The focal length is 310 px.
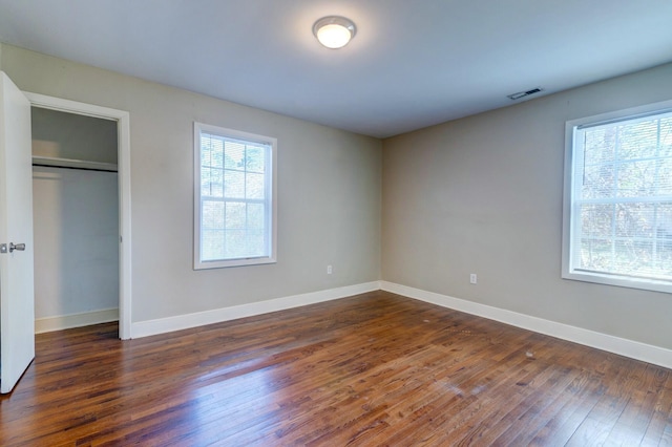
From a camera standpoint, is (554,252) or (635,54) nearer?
(635,54)

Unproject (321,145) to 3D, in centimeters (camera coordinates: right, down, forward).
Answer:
(-20, -112, 439)

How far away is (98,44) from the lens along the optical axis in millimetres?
2383

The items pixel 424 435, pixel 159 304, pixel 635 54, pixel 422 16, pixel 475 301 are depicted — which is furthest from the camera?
pixel 475 301

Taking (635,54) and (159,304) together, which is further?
(159,304)

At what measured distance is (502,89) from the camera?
3.08m

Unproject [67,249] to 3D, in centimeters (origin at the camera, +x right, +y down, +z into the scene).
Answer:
(-288, 28, 329)

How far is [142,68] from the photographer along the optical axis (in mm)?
2758

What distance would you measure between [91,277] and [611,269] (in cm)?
534

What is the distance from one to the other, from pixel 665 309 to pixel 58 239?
574 centimetres

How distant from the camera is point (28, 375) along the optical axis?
2242 mm

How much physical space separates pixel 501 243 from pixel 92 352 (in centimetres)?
427

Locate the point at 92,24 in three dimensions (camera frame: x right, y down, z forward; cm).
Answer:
(-170, -139, 214)

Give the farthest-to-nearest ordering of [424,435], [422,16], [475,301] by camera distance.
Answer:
1. [475,301]
2. [422,16]
3. [424,435]

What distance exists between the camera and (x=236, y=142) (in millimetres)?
3652

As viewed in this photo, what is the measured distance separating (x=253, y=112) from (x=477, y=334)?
11.7 ft

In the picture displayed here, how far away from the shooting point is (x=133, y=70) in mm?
2801

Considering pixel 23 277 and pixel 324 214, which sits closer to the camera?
pixel 23 277

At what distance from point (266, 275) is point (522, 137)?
11.2ft

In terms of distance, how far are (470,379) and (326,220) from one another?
275 centimetres

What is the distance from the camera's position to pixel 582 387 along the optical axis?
2199 mm

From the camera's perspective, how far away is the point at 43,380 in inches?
85.7

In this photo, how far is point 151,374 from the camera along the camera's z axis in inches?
90.3
